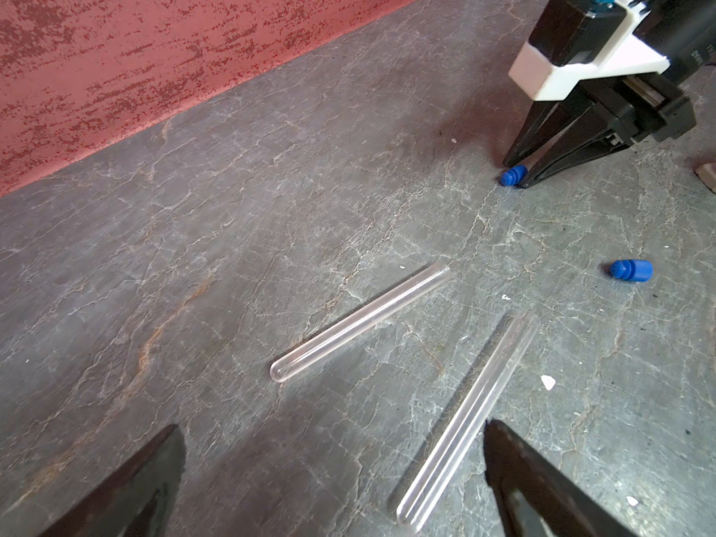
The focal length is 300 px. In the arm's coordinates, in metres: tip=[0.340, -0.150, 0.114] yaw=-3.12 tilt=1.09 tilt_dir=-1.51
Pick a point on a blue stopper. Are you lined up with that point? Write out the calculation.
Blue stopper: pixel (628, 269)
Spot straight below the gripper: (347, 464)
Offset right in the image ≈ 0.218 m
Offset up in the image ≈ 0.116 m
Image right, in the arm's axes = (cos(yaw), sin(yaw)) = (cos(-3.12), sin(-3.12)) = (-1.000, -0.022)
Image up, in the arm's axes = (-sin(yaw), cos(yaw)) = (0.022, -1.000)
Move = offset right * image right + offset up * image up = 0.218 * (-1.000, -0.022) + 0.116 * (0.022, -1.000) = (-0.215, -0.121) m
Goal = tip + move = (0.340, -0.150) + (-0.215, -0.121) = (0.125, -0.271) m
Length of the move = sqrt((-0.215)^2 + (-0.121)^2) = 0.247 m
Lined up (within 0.02 m)? 0.247 >= 0.02, so no
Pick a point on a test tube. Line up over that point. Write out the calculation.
Test tube: pixel (353, 325)
Spot straight below the gripper: (347, 464)
Offset right in the image ≈ 0.007 m
Offset up in the image ≈ 0.083 m
Image right, in the arm's axes = (cos(yaw), sin(yaw)) = (cos(-3.12), sin(-3.12)) = (-1.000, -0.022)
Image up, in the arm's axes = (-sin(yaw), cos(yaw)) = (0.022, -1.000)
Move = offset right * image right + offset up * image up = 0.007 * (-1.000, -0.022) + 0.083 * (0.022, -1.000) = (-0.005, -0.083) m
Goal = tip + move = (0.340, -0.150) + (-0.005, -0.083) = (0.335, -0.233) m
Length of the move = sqrt((-0.005)^2 + (-0.083)^2) = 0.083 m
Lined up already (within 0.02 m)? 0.083 >= 0.02, so no
